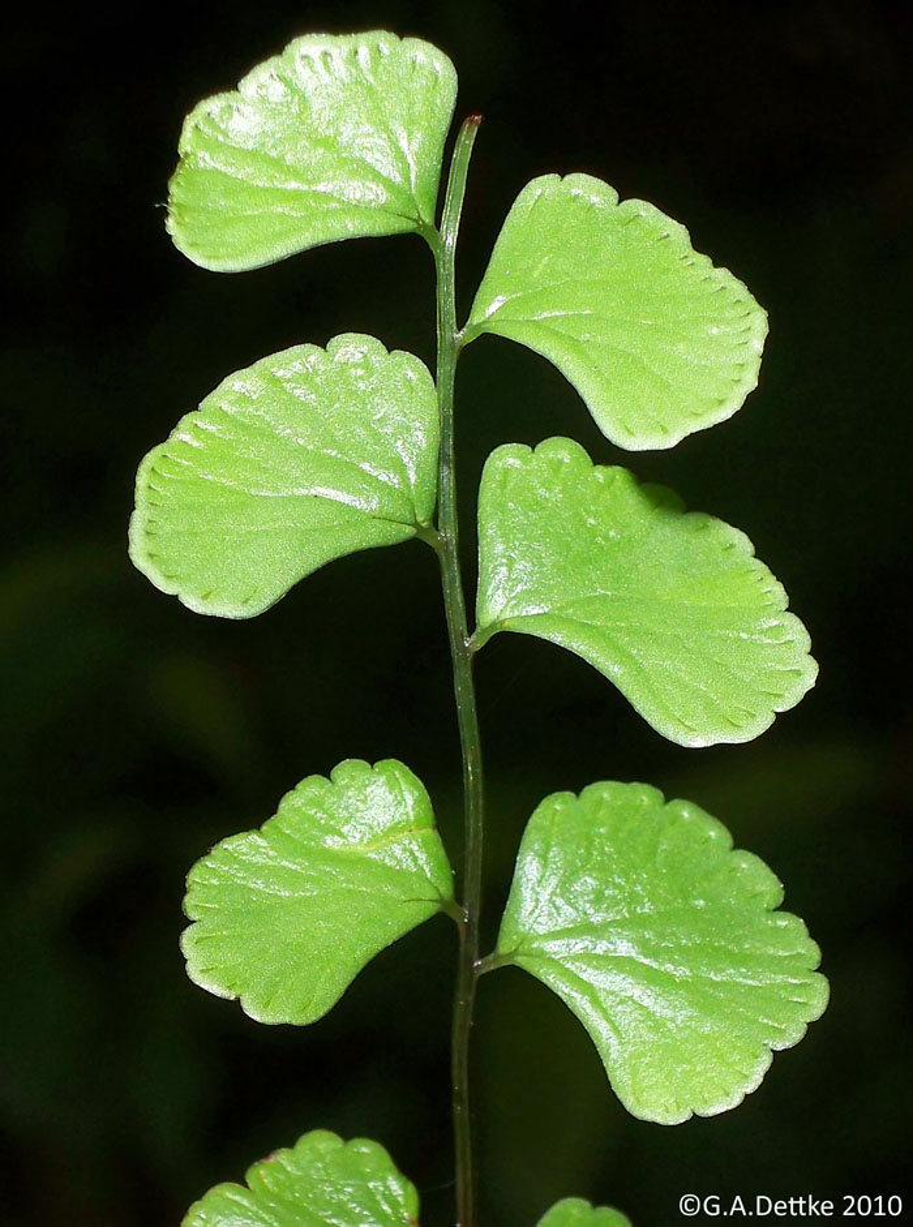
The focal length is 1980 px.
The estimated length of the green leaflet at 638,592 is 1.2 cm.
